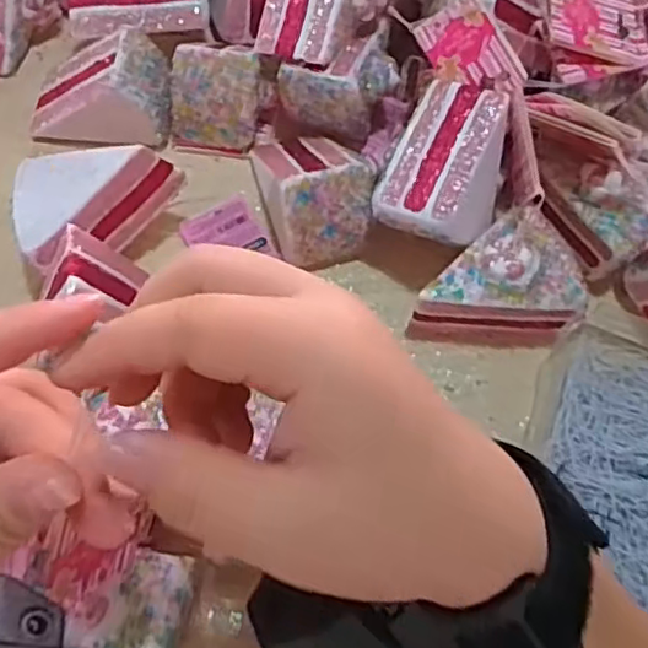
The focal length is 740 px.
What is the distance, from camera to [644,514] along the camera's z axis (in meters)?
0.401

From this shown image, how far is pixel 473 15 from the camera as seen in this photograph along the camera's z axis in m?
0.388

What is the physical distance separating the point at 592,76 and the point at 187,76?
0.245 metres

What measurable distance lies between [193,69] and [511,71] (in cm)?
18.6

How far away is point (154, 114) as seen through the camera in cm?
44.1

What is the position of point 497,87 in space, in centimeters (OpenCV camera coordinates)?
(9.8, -13.4, 39.9)

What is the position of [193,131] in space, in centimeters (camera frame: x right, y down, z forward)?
(-8.2, -12.3, 44.7)

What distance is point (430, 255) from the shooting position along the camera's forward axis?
1.483ft

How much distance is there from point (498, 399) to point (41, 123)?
328 millimetres

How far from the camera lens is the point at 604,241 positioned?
0.417 m

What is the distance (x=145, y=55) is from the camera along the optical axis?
1.413ft

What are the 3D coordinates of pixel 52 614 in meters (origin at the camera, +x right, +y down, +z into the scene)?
(-0.093, 0.093, 0.278)

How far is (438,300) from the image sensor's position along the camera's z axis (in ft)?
1.313

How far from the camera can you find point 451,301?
1.310 feet

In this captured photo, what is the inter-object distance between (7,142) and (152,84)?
0.357 ft

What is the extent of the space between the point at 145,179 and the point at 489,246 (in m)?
0.189

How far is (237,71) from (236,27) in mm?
66

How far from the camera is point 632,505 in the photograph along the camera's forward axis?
402mm
